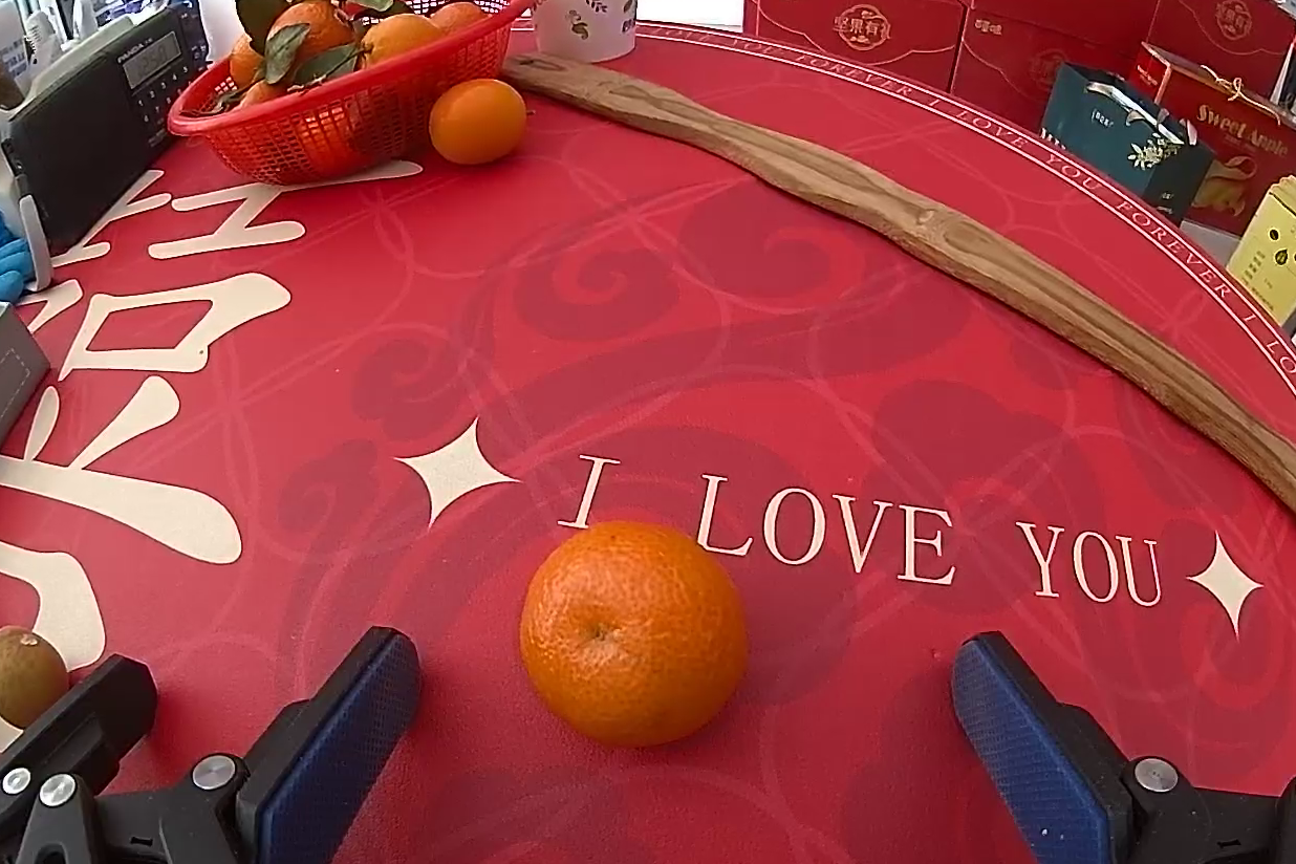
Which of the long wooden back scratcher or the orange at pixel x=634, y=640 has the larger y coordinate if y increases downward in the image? the orange
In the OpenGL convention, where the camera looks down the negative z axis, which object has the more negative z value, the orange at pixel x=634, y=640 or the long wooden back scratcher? the long wooden back scratcher
